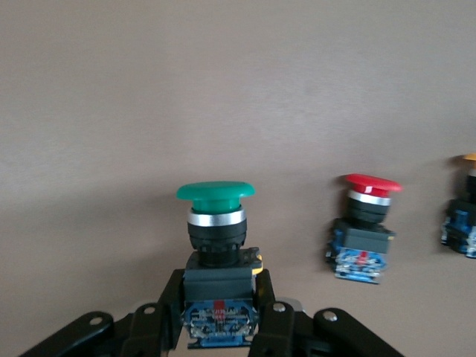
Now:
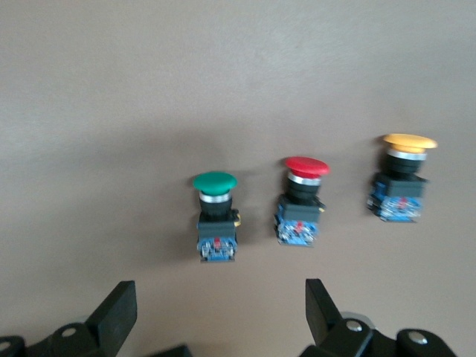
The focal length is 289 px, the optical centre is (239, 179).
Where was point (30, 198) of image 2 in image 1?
[49, 205]
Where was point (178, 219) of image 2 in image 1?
hidden
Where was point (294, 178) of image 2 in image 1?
[358, 195]
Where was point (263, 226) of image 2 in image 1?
[313, 257]
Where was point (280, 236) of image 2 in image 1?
[338, 268]
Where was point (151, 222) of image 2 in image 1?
[180, 244]
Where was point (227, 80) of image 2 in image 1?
[281, 85]
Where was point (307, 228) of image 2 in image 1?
[372, 261]
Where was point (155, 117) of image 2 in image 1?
[198, 120]
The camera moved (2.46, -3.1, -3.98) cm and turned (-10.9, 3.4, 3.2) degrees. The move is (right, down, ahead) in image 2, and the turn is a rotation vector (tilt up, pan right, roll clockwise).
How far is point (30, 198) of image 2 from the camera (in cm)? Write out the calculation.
Match in image 1: (49, 205)
Lens distortion: small
With the camera's turn undone = (49, 205) rotated by (10.9, -3.4, -3.2) degrees = (24, 161)
Shift in y = 161 − 198 = -37 px
Pixels from centre = 161 − 179 = -18 px
Depth = (focal length × move down − pixels from centre × move ahead) / shift = (289 × (-3.1) − (-18) × (-3.98)) / (-37) = (-895.9 − 71.64) / (-37) = -967.54 / (-37) = 26.1 cm
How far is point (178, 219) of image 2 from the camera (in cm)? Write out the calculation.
Match in image 1: hidden, so can't triangulate
Depth by eye ≈ 27.8 cm
